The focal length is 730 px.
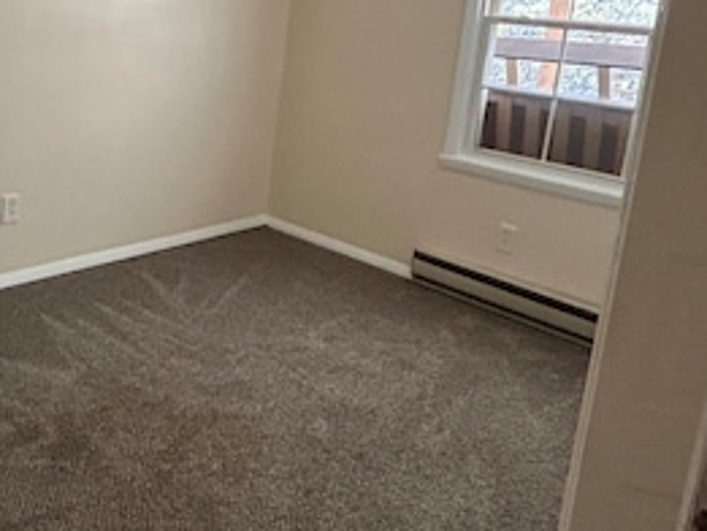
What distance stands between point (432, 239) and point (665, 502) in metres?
2.37

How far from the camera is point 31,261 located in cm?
315

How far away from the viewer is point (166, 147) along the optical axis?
3634mm

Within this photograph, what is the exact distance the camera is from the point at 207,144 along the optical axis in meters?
3.88

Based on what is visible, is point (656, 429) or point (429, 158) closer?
point (656, 429)

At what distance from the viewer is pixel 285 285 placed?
3.60m

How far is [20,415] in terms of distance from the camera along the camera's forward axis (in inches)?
87.7

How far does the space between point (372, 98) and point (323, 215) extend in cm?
75

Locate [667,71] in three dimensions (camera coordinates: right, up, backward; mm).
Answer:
(518, 342, -1322)

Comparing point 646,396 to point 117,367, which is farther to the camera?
point 117,367

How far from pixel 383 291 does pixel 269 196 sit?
3.62 feet

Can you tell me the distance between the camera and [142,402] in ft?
7.96

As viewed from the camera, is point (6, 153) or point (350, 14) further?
point (350, 14)

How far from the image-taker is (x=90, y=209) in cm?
334

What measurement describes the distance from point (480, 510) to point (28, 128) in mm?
2203

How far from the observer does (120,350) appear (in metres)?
2.73

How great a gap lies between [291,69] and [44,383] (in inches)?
95.7

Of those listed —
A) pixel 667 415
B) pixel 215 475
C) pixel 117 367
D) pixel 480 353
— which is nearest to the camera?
pixel 667 415

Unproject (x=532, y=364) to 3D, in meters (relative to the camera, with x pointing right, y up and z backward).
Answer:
(0.66, -0.35, -3.20)

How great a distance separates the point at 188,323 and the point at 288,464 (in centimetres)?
96

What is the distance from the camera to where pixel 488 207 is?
366cm

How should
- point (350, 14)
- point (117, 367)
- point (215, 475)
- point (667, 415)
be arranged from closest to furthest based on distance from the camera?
point (667, 415) → point (215, 475) → point (117, 367) → point (350, 14)

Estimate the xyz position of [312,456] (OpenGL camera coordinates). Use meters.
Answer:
(-0.15, -0.55, -2.34)
